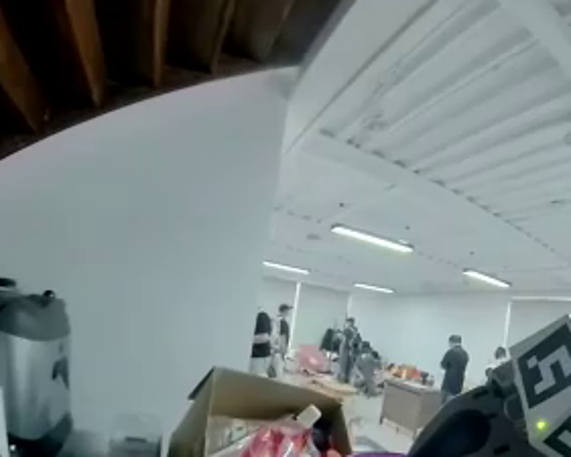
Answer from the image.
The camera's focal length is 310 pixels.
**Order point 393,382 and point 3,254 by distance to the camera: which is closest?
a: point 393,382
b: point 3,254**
b

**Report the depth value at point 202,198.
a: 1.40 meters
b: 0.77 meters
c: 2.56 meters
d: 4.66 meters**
a

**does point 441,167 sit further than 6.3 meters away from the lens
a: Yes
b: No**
b

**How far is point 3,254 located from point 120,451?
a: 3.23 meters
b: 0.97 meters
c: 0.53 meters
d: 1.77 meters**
b

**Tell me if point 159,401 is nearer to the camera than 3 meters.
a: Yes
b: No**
a

